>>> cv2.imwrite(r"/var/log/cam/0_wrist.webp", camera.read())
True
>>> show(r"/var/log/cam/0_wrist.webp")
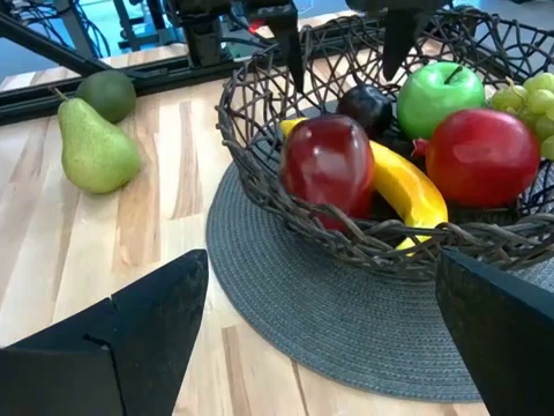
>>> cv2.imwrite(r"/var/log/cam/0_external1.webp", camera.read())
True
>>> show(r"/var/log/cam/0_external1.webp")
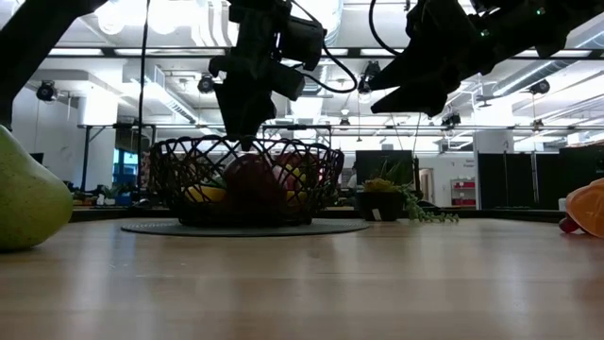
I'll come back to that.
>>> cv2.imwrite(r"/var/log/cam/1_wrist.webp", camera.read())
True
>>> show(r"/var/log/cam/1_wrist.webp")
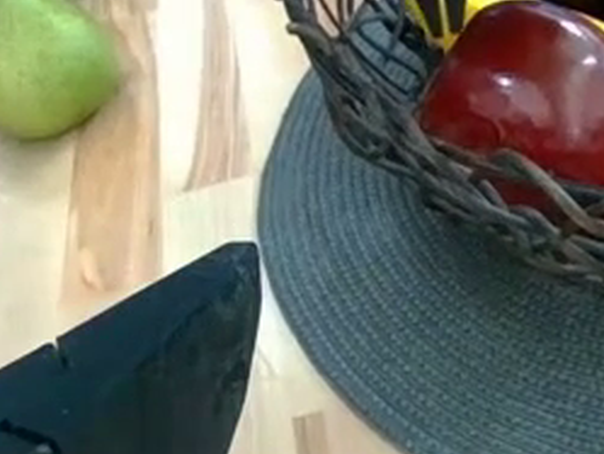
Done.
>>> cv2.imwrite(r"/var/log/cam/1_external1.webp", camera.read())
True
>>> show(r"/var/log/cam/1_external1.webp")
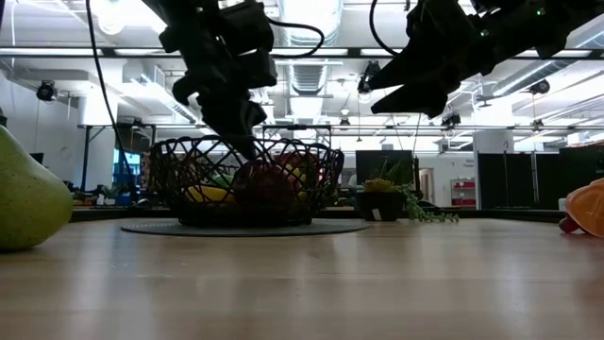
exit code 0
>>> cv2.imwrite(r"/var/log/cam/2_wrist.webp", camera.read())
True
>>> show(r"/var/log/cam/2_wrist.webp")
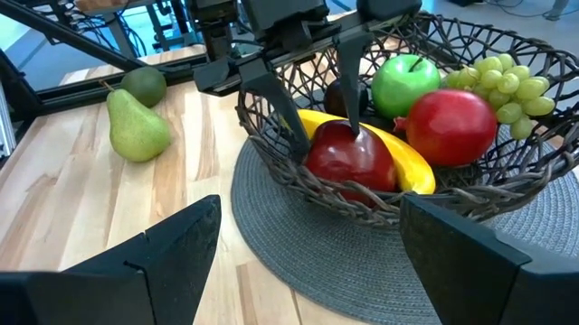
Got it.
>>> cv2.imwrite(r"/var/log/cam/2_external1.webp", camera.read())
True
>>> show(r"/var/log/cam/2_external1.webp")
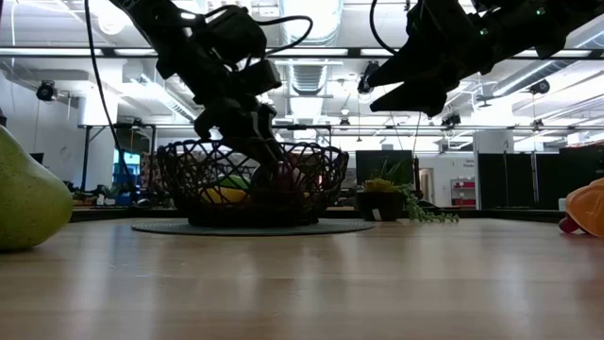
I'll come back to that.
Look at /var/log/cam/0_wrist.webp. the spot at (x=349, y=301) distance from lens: 277 millimetres
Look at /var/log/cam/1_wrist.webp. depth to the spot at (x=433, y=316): 298 millimetres
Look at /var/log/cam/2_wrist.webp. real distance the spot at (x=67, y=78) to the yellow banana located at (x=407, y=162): 739 millimetres
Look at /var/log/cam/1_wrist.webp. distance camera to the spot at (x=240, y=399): 104 millimetres
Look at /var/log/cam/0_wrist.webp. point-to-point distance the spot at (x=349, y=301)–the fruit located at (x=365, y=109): 184 millimetres
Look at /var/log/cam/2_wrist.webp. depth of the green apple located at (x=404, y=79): 332 millimetres
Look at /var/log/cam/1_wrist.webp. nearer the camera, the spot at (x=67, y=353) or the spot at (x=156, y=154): The spot at (x=67, y=353)
